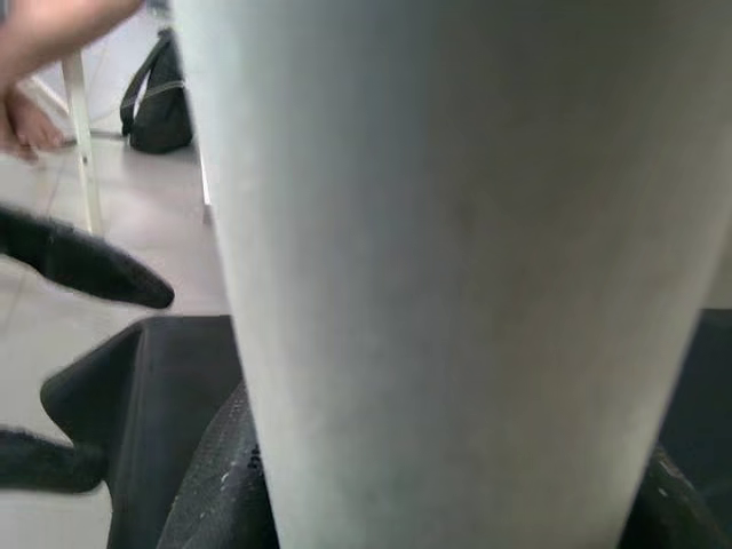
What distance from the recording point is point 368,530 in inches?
2.25

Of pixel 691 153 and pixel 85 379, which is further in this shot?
pixel 85 379

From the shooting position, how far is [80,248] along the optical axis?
0.614 ft

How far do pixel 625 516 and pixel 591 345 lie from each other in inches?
1.24

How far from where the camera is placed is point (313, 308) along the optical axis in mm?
48

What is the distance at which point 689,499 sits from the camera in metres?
0.061

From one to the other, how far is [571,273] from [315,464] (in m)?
0.036

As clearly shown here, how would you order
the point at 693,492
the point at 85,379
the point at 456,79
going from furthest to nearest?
1. the point at 85,379
2. the point at 693,492
3. the point at 456,79

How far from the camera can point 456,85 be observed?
0.038 metres

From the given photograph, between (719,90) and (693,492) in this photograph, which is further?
(693,492)

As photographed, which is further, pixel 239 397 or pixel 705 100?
pixel 239 397

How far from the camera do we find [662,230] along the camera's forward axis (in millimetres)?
44

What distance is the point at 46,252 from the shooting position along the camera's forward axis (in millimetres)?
188

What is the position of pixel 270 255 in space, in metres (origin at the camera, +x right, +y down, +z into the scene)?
(-0.010, -0.002, 0.048)

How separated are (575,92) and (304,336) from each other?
0.112ft

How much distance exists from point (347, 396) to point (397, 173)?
25 mm

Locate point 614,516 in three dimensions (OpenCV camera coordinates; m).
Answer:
(0.033, 0.032, 0.061)

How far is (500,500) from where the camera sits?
5.5 cm

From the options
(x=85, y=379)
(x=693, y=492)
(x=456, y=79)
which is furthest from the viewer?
(x=85, y=379)

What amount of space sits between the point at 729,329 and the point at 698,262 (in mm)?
431

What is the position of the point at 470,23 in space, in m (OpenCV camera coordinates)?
(0.008, -0.019, 0.036)

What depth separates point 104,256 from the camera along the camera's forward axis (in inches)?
7.52
